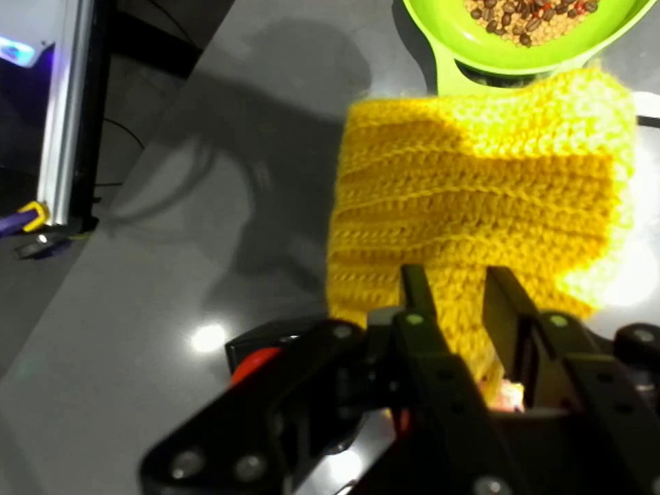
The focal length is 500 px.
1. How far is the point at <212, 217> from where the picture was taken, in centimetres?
approx. 52.4 centimetres
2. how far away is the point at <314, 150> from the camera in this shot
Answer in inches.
approx. 18.9 inches
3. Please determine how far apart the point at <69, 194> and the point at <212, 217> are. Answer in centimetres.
approx. 24.7 centimetres
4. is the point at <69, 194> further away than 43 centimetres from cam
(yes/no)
yes
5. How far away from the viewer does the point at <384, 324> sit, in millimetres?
approx. 134 millimetres
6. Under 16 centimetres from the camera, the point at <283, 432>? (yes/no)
yes
